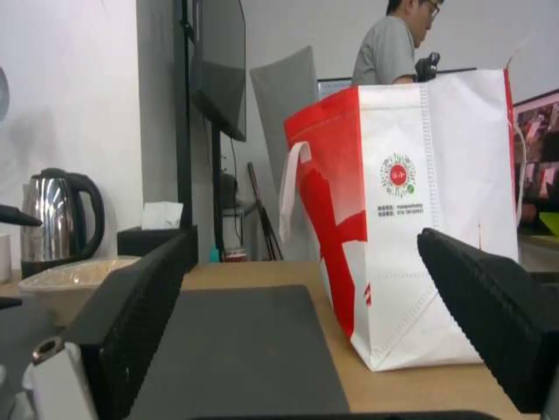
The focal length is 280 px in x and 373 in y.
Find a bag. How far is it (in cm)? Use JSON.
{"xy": [389, 162], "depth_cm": 37.4}
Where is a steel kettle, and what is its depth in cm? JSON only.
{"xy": [55, 244], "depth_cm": 77.3}
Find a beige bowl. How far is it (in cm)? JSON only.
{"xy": [63, 287], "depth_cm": 45.3}
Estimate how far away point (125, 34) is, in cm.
86.0
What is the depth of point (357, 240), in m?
0.380
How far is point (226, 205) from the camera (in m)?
2.066
